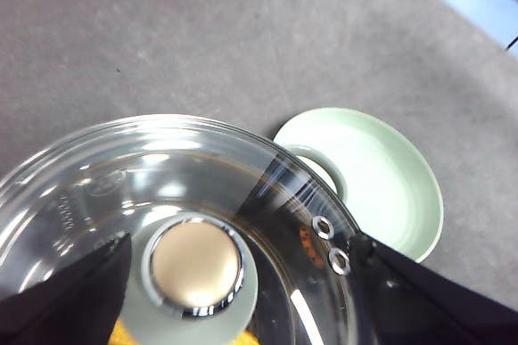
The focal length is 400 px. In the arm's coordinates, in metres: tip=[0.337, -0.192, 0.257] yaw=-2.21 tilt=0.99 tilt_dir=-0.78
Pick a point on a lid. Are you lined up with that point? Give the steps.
Lid: at (228, 285)
Where the gripper would land, going straight down: (217, 296)
Offset right in the image: about 0.005 m
Offset up in the image: about 0.005 m
Image right, in the arm's axes = (cos(yaw), sin(yaw)) = (cos(-2.21), sin(-2.21)) = (-0.597, -0.803)
Image up, in the arm's axes = (-sin(yaw), cos(yaw)) = (0.803, -0.597)
Move = offset right * image right + offset up * image up = 0.005 * (-0.597, -0.803) + 0.005 * (0.803, -0.597) = (0.001, -0.007) m
Goal = tip + move = (0.337, -0.192) + (0.001, -0.007) = (0.338, -0.199) m
Length of the move = sqrt(0.001^2 + (-0.007)^2) = 0.007 m
Lined up (within 0.02 m)? 0.007 < 0.02, so yes
